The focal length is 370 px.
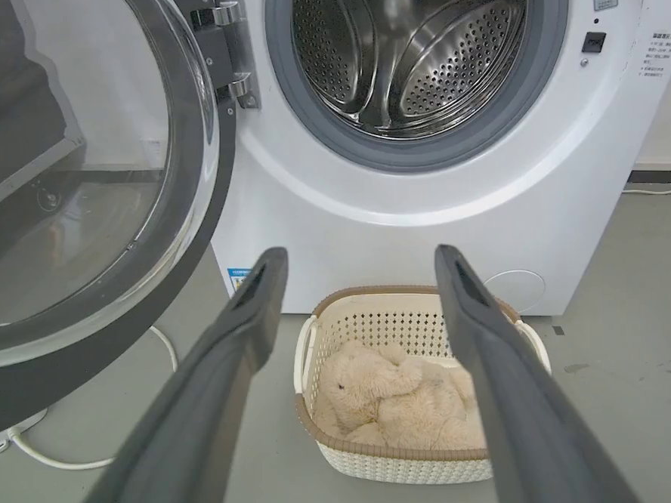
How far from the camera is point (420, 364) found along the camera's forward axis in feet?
1.553

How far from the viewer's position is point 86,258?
342mm

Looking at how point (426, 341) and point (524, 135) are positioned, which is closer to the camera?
point (524, 135)

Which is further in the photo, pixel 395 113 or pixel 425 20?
pixel 395 113

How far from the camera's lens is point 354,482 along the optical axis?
0.497 metres

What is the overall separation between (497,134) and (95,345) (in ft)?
1.660

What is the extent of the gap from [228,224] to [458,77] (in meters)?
0.556

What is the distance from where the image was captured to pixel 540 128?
442mm

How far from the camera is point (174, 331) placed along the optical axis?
725mm

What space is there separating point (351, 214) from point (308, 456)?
34.8cm

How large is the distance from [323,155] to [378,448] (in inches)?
14.23

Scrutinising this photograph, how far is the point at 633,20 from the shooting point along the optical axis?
0.347 m

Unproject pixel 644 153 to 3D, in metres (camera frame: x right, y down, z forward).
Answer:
(0.877, -0.278, 0.942)

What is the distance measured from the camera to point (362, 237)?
0.559m

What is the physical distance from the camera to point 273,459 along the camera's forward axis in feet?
1.749

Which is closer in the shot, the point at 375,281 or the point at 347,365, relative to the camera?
the point at 347,365

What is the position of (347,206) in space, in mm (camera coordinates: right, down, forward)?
(17, -66, 544)
